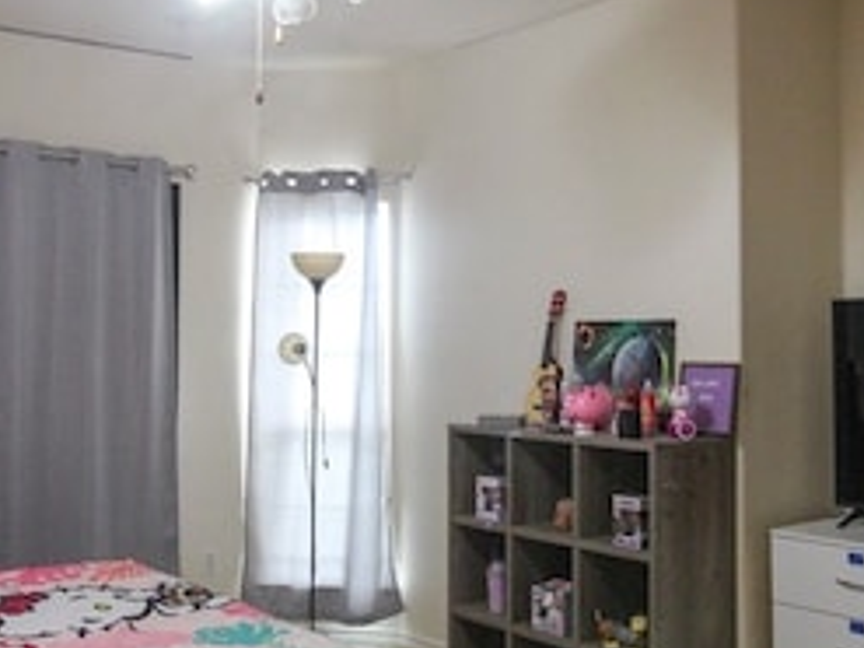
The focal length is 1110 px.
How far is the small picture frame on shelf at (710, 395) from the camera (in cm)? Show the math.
Endpoints: (710, 362), (711, 436)
Physical size: about 24.6 cm
Size in the image = sqrt((711 - 710)^2 + (436 - 362)^2) = 74 px
Depth = focal length * physical size / size in the image = 1110 * 24.6 / 74 = 369.0 cm
